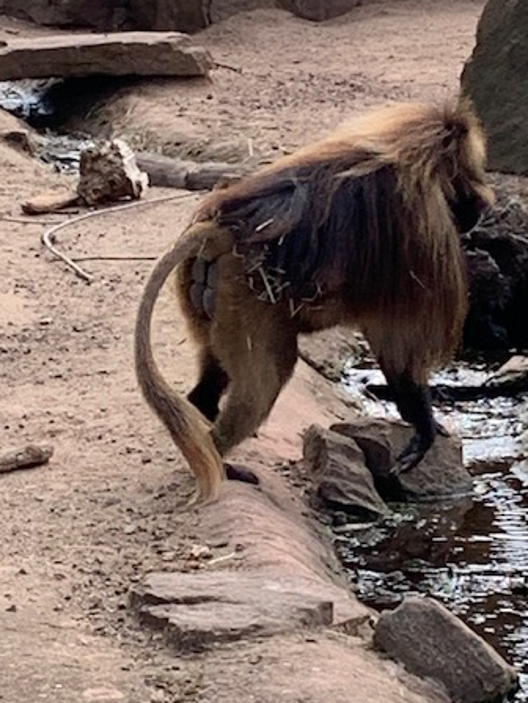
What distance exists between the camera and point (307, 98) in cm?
1083

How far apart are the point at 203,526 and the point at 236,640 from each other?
84 cm

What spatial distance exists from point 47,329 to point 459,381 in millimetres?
1591

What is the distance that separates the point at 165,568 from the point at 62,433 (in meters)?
1.20

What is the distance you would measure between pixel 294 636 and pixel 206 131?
6252 mm

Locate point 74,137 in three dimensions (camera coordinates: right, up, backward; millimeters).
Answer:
(-1094, 1234, -11075)

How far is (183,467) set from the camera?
541 centimetres

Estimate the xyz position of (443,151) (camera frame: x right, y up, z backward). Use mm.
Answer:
(504, 559, -5362)

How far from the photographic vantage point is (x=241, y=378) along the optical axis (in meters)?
5.26

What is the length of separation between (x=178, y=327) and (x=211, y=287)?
1653mm

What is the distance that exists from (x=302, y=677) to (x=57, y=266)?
13.5 ft

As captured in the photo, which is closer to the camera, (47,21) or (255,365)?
(255,365)

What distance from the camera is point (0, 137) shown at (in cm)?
1026

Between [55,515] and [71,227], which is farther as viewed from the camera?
[71,227]

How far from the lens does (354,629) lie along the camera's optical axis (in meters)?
4.37

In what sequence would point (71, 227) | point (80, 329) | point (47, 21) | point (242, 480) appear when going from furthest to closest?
point (47, 21), point (71, 227), point (80, 329), point (242, 480)

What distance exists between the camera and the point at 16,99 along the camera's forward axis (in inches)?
467

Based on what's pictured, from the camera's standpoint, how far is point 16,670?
3.89 m

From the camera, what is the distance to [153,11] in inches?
496

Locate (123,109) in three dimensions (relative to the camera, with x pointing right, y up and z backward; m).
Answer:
(-0.80, 1.38, -10.94)

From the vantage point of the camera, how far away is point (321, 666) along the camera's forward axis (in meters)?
4.01

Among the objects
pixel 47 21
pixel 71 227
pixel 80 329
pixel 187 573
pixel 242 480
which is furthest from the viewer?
pixel 47 21

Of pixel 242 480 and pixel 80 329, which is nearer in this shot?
pixel 242 480
